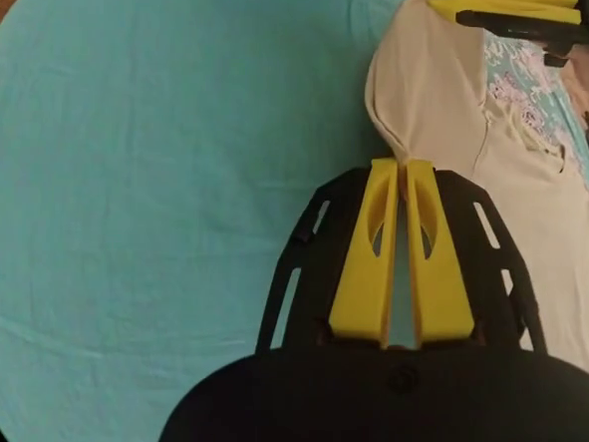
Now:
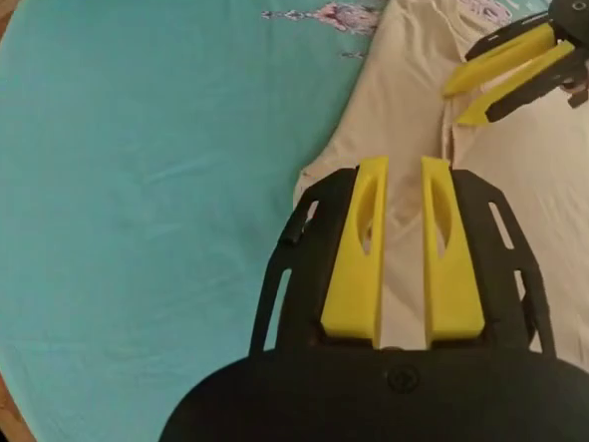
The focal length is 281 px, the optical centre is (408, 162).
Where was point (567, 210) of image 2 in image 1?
[571, 298]
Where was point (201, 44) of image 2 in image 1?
[323, 63]
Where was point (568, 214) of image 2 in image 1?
[571, 302]
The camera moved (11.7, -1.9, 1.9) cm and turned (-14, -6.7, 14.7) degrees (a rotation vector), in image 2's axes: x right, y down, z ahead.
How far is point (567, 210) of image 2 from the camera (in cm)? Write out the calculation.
Same point in image 1: (571, 298)
Lens distortion: too large to triangulate
Depth by eye ≈ 35.0 cm
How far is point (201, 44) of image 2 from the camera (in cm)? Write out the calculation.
Same point in image 1: (323, 63)
Lens distortion: too large to triangulate
Depth by eye ≈ 21.2 cm
